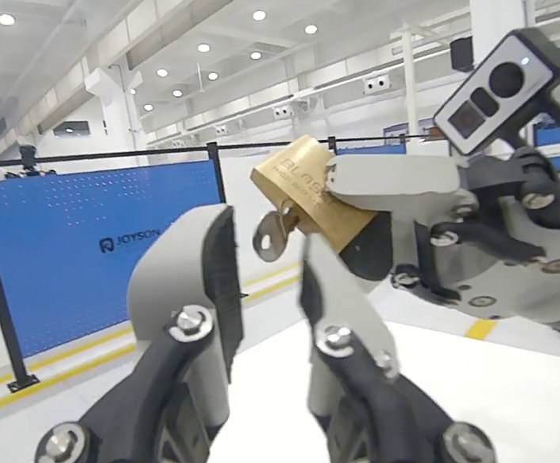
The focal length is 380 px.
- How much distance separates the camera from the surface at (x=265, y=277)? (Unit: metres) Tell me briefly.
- The surface at (x=265, y=277) lies at roughly 3.070 metres from the camera.
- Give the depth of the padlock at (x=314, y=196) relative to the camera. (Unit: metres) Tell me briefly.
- The padlock at (x=314, y=196) sits 0.142 metres from the camera.
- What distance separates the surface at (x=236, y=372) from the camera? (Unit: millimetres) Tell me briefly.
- The camera is separated from the surface at (x=236, y=372) by 595 millimetres.
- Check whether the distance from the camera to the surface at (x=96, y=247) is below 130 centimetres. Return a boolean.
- false
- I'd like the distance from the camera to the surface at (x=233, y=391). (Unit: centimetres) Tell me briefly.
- The surface at (x=233, y=391) sits 54.8 centimetres from the camera.
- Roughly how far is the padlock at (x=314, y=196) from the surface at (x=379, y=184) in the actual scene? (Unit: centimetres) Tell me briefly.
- Going straight from the padlock at (x=314, y=196) to the surface at (x=379, y=184) covers 2.4 centimetres.
